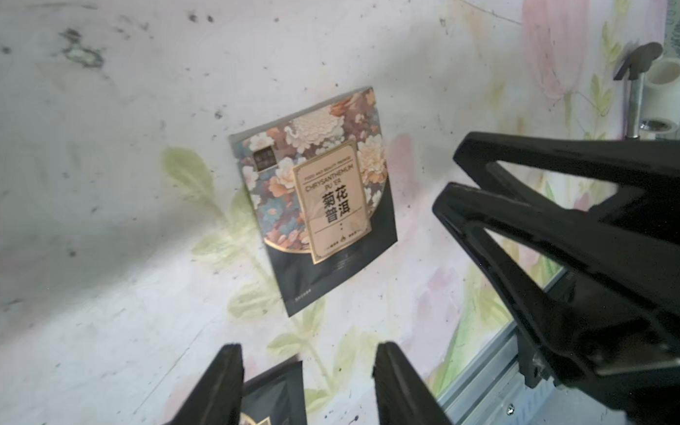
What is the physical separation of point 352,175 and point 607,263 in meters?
0.10

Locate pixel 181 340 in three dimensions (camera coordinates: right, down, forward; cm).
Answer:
(-6.8, 5.1, 14.0)

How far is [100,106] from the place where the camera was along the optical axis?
0.333ft

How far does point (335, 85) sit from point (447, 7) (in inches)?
3.56

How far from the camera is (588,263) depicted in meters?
0.10

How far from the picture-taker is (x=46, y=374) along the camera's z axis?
0.368 ft

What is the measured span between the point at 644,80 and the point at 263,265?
437mm

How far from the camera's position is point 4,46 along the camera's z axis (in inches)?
3.29

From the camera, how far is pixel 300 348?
180 millimetres

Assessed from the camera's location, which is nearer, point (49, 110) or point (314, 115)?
point (49, 110)

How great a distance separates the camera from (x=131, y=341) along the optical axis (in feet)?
0.42

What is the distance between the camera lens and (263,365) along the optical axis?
0.17m

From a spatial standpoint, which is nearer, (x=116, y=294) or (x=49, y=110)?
(x=49, y=110)

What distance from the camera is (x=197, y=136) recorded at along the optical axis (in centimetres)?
12.3

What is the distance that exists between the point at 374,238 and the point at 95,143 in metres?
0.14

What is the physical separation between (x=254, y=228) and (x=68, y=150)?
7.5cm

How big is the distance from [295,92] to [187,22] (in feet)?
0.17

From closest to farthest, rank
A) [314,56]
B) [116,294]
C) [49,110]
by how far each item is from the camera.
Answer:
[49,110] → [116,294] → [314,56]

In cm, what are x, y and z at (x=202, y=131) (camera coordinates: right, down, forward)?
(-5.5, -3.0, 12.4)

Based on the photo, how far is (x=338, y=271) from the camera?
0.601ft

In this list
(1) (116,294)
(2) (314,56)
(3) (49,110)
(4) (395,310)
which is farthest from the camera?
(4) (395,310)

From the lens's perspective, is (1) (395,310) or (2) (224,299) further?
(1) (395,310)

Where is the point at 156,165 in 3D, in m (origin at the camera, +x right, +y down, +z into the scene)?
(-0.069, -0.017, 0.116)
